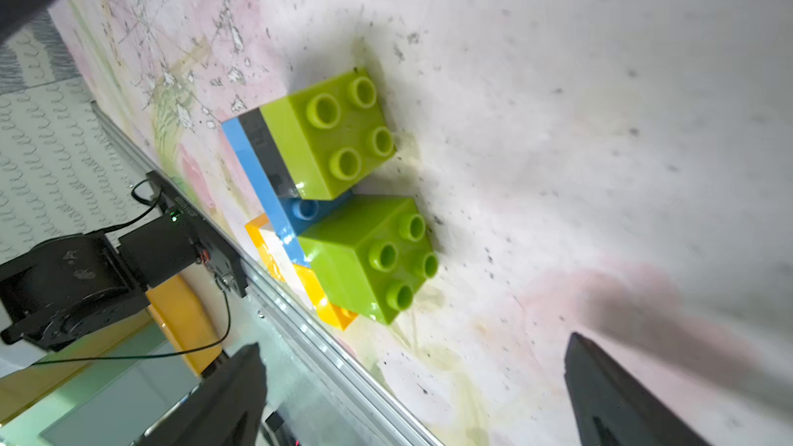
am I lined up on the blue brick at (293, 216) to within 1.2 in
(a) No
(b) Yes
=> (a)
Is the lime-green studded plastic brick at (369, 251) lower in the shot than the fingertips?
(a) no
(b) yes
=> (a)
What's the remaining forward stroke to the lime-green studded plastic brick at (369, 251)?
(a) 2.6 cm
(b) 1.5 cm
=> (a)
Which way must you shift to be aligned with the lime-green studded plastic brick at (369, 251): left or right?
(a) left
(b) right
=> (a)
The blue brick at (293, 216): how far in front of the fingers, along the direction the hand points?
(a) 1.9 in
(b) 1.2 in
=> (a)
